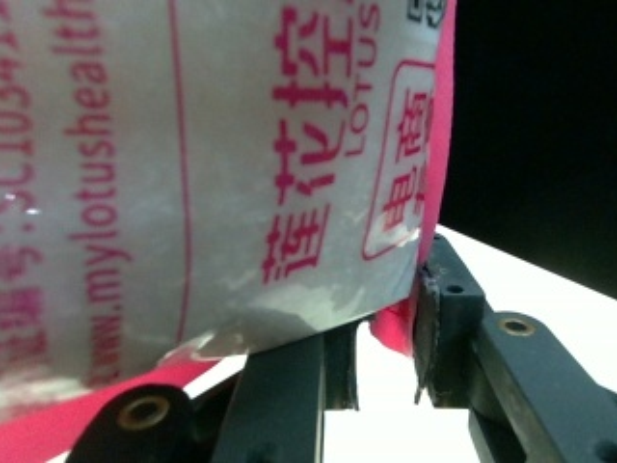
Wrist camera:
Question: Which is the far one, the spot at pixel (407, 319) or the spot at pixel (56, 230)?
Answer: the spot at pixel (407, 319)

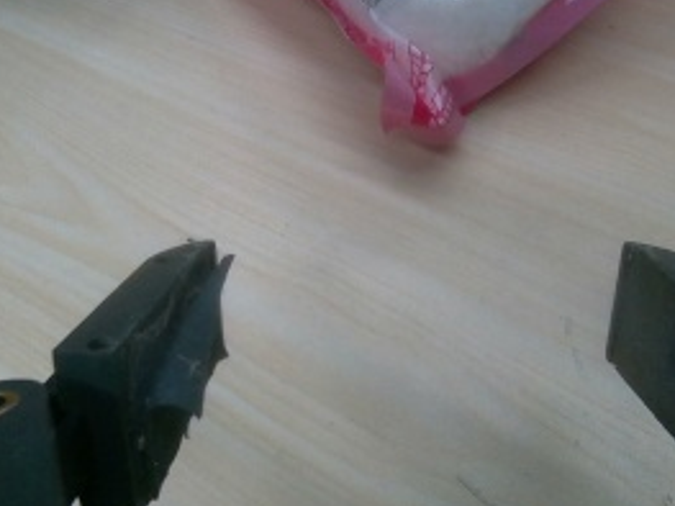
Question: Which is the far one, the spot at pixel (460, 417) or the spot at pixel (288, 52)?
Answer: the spot at pixel (288, 52)

